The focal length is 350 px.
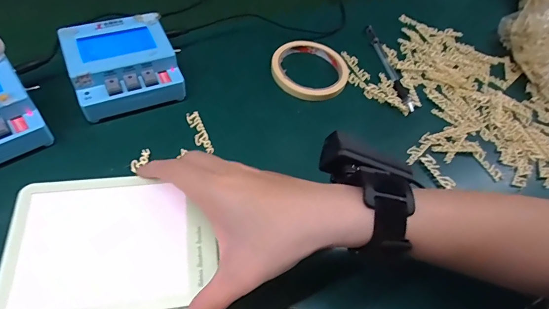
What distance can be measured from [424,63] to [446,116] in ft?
0.298

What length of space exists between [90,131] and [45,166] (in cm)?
5.3

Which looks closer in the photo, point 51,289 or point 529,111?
point 51,289

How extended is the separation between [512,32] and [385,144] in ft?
0.943

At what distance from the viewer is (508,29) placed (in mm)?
506

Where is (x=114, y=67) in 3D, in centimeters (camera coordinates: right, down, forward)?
(-15.7, -8.5, 33.9)

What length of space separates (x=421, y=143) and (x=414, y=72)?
11.6cm

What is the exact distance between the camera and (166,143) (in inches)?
13.79

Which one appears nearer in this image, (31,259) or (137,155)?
(31,259)

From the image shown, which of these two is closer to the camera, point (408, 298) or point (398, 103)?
point (408, 298)

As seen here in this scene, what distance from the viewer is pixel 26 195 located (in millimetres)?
250

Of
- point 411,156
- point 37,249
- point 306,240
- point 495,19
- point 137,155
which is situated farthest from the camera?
point 495,19

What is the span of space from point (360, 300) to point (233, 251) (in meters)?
0.127

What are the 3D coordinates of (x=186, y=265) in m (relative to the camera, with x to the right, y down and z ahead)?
(-0.060, 0.076, 0.239)

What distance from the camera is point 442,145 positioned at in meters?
0.393

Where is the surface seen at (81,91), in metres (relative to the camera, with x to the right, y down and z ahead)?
(-0.187, -0.061, 0.337)

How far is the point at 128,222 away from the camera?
0.837 ft

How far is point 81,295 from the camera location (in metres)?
0.224

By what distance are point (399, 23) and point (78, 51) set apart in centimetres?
43.0

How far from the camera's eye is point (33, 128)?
31.1cm

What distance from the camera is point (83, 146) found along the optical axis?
34.7 centimetres

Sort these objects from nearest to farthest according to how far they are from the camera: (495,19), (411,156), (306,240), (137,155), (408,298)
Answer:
(306,240) → (408,298) → (137,155) → (411,156) → (495,19)

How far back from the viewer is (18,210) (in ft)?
0.795
